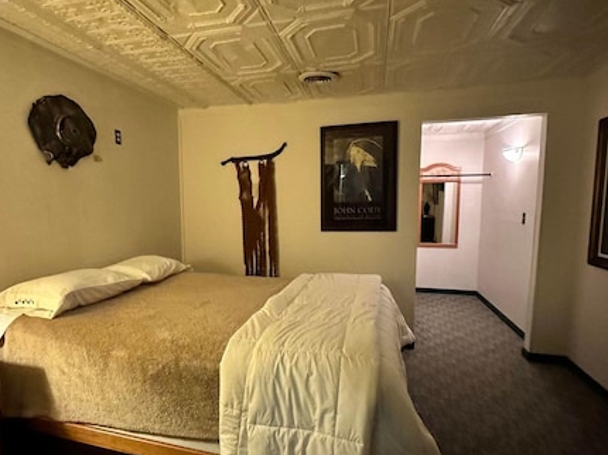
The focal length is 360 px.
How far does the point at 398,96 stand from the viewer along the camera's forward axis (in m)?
3.37

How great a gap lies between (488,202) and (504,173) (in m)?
0.58

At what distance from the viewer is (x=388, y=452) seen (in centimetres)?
125

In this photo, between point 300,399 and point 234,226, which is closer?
point 300,399

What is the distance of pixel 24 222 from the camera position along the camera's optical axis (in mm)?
1999

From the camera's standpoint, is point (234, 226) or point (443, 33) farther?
point (234, 226)

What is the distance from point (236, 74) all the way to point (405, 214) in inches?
74.3

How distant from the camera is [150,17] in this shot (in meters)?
1.87

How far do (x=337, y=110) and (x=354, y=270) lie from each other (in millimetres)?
1506

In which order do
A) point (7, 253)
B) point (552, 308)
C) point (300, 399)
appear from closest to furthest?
point (300, 399), point (7, 253), point (552, 308)

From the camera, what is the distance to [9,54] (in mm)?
1933

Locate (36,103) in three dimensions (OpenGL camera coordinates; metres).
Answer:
(-1.65, 0.76, -2.08)

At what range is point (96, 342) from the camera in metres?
1.53

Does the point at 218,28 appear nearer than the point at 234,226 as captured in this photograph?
Yes

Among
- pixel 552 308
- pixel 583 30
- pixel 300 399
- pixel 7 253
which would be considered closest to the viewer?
pixel 300 399

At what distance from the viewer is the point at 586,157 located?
311cm

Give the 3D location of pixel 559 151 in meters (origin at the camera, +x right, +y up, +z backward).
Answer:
(1.97, 0.59, -3.16)

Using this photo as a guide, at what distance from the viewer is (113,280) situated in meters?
2.14

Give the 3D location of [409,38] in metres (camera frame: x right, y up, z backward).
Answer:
(0.59, 1.10, -2.26)

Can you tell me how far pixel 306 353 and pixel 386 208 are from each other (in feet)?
7.59

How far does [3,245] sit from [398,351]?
2180 millimetres

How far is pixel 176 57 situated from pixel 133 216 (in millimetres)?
1347

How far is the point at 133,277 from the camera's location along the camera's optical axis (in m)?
2.34
